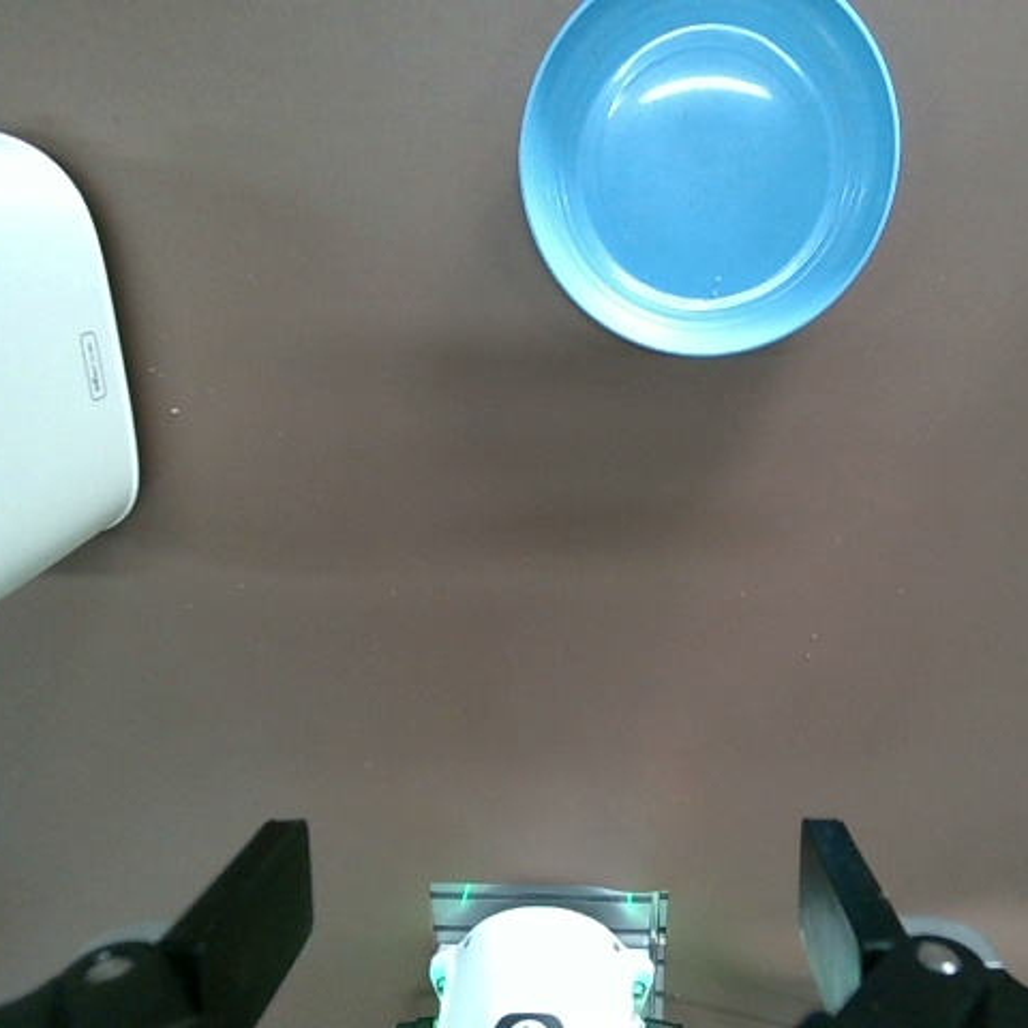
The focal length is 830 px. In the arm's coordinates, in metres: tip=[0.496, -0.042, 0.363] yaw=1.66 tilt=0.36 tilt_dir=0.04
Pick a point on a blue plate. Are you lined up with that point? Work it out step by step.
Blue plate: at (712, 140)
Spot straight below the gripper: (602, 362)
Error right in the picture ≈ 0.062 m
Error up in the picture ≈ 0.121 m
Picture right, in the arm's axes = (cos(yaw), sin(yaw)) = (cos(1.66), sin(1.66)) = (-0.089, 0.996)
Picture up, in the arm's axes = (-sin(yaw), cos(yaw)) = (-0.996, -0.089)
Move = error right × picture right + error up × picture up = 0.062 × (-0.089, 0.996) + 0.121 × (-0.996, -0.089) = (-0.126, 0.051) m
New position = tip + move = (0.496, -0.042) + (-0.126, 0.051) = (0.370, 0.009) m
Distance to move = √((-0.126)² + 0.051²) = 0.136 m
Lined up (within 0.02 m)? 0.136 ≥ 0.02, so no
